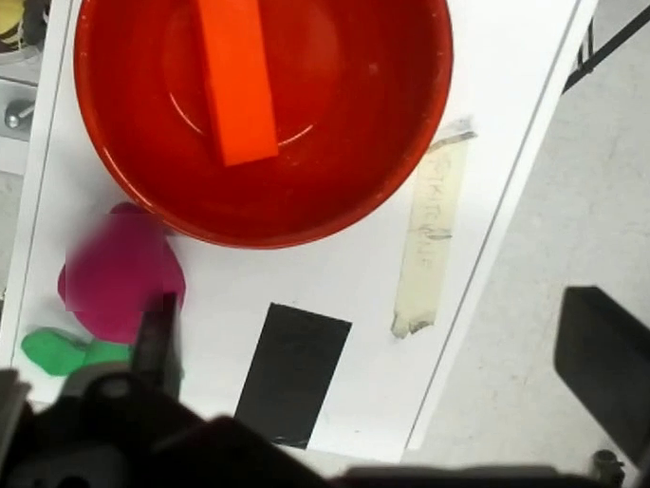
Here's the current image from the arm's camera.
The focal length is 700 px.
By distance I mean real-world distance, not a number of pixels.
**Question:** Please determine how far apart the spot at 623,139 and the spot at 548,328 are. Tell me briefly.
**Answer:** That's roughly 1.3 feet.

**Question:** What's the depth to the spot at 648,365? Tell me briefly.
**Answer:** Roughly 0.4 feet from the viewpoint.

**Question:** How far off is the spot at 455,460 from whoever took this picture? Tell me briefly.
**Answer:** I'd say 5.0 feet.

